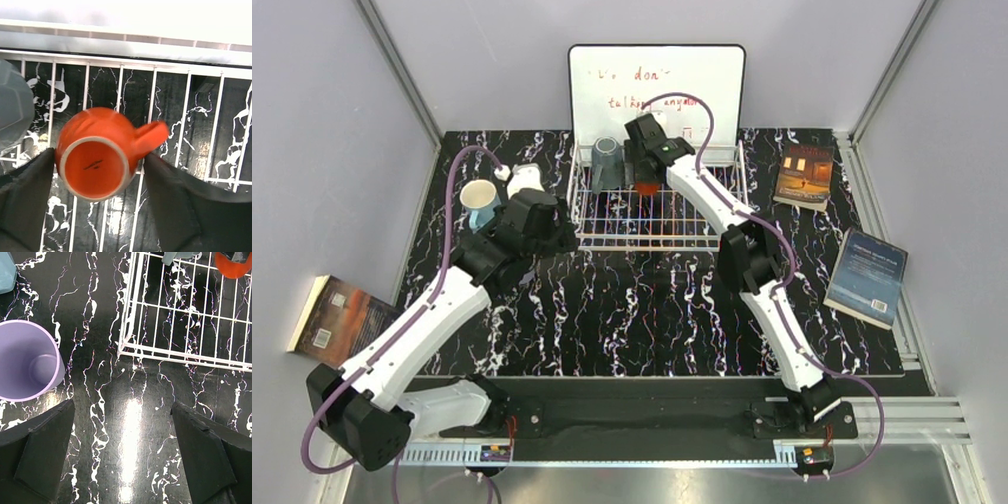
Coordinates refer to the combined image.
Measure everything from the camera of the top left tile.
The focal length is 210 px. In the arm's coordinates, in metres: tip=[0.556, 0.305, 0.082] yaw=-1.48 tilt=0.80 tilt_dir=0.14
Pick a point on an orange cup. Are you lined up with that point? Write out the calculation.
Orange cup: at (96, 157)
Going straight down, the gripper lands at: (97, 154)
Error right in the picture ~ 0.000 m
Error up in the picture ~ 0.003 m
Picture right, in the arm's axes = (cos(yaw), sin(yaw)) = (cos(-1.48), sin(-1.48)) = (0.091, -0.996)
Picture up, in the arm's axes = (-sin(yaw), cos(yaw)) = (0.996, 0.091)
Move = error right * picture right + error up * picture up = 0.000 * (0.091, -0.996) + 0.003 * (0.996, 0.091) = (0.003, 0.000) m
Target = tip + move = (0.556, 0.305) + (0.003, 0.000) = (0.559, 0.305) m
Distance to move = sqrt(0.003**2 + 0.000**2) = 0.003 m
Lined up (within 0.02 m)? 0.003 < 0.02, so yes
